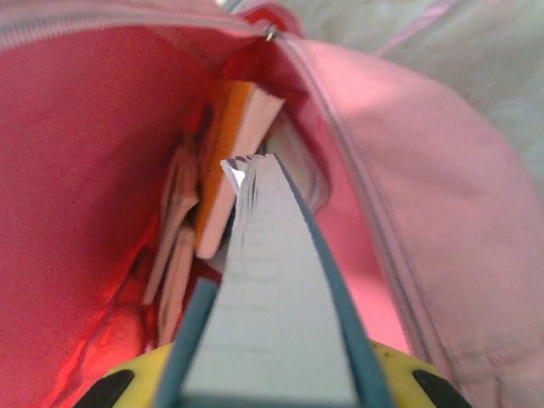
<question>How much more distant from the viewpoint is the point at x=398, y=42 than the point at x=507, y=101? Give it in inches.</question>
<answer>3.1 inches</answer>
<question>How much more distant from the viewpoint is the point at x=397, y=21 than the point at x=530, y=41? Give it in inches.</question>
<answer>3.5 inches</answer>
<question>How much more distant from the viewpoint is the point at x=403, y=51 than the point at x=478, y=41? Give it in inches.</question>
<answer>2.0 inches</answer>
